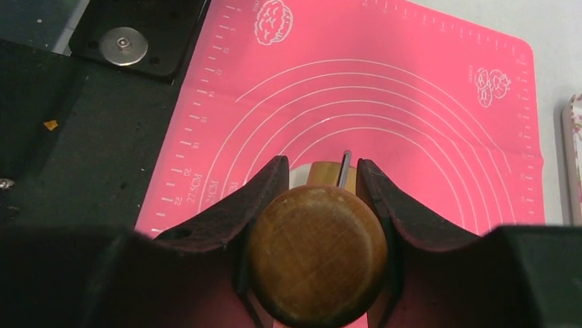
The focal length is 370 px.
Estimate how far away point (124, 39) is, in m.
0.253
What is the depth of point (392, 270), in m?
0.078
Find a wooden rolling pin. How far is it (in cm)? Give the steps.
Pixel: (317, 247)
Edge pixels: (251, 279), (378, 221)
Apparent size = √((378 - 251)² + (279 - 221)²) = 140 px
Actual size ≈ 2.9 cm
Depth = focal length · actual size / apparent size = 370 · 2.9 / 140 = 7.7 cm
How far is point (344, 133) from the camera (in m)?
0.283
